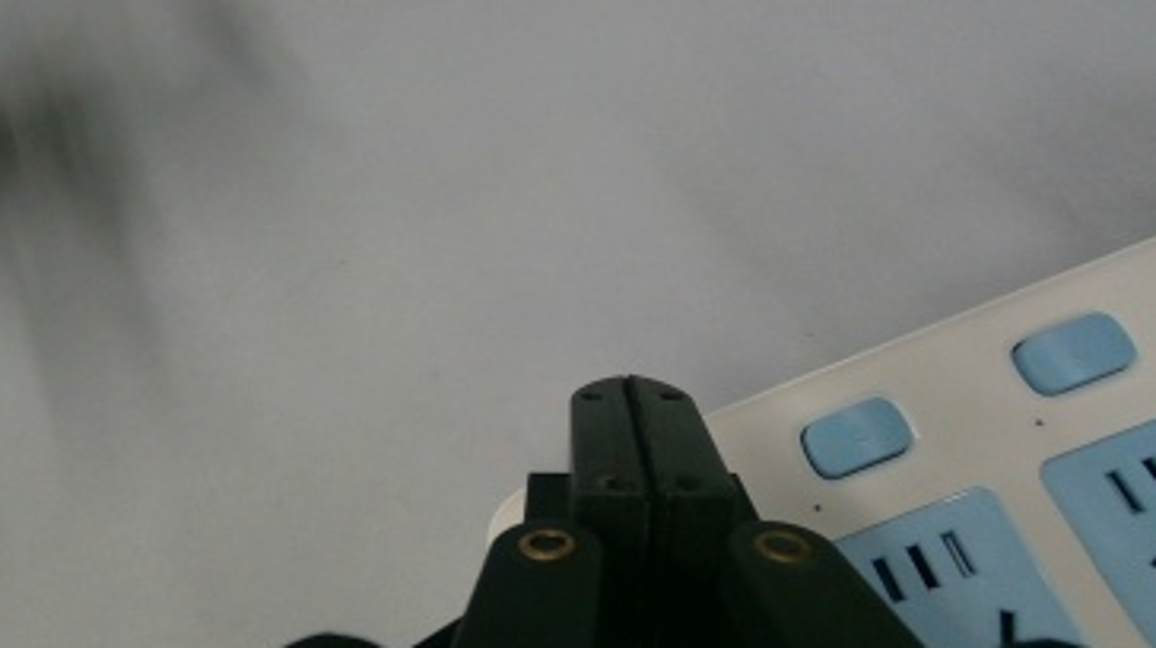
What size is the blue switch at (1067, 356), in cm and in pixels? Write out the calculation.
Real size ≈ 1.9 cm
Edge pixels: (1023, 373), (1126, 334)
Size in the image = sqrt((1126 - 1023)^2 + (373 - 334)^2) = 110 px
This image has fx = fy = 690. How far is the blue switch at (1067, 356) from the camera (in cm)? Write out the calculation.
Depth = focal length * real size / size in the image = 690 * 1.9 / 110 = 11.9 cm
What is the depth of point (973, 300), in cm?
16.1
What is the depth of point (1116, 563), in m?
0.113
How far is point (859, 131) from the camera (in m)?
0.183
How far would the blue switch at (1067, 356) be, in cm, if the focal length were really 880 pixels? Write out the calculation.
Depth = focal length * real size / size in the image = 880 * 1.9 / 110 = 15.2 cm
